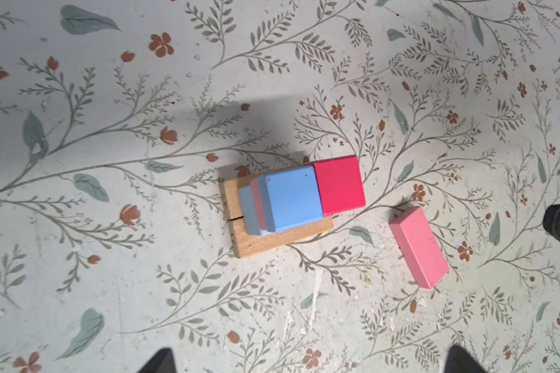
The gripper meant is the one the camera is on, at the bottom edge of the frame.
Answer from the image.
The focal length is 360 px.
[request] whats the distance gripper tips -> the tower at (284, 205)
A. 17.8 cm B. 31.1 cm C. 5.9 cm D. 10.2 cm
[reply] D
